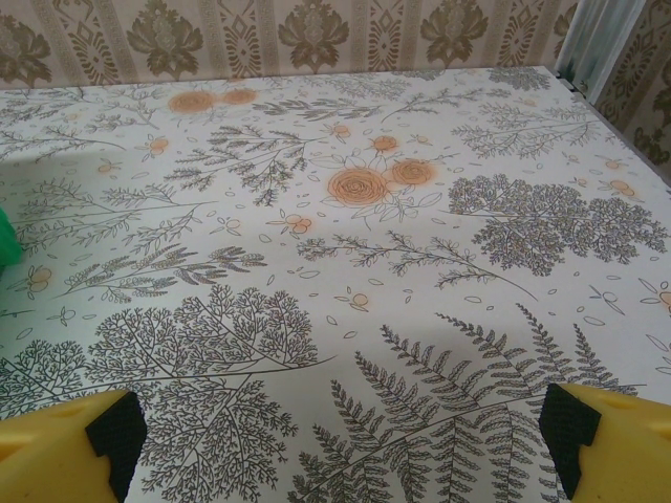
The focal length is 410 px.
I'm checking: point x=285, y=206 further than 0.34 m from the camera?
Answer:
No.
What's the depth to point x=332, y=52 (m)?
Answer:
0.404
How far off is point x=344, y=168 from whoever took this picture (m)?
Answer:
0.290
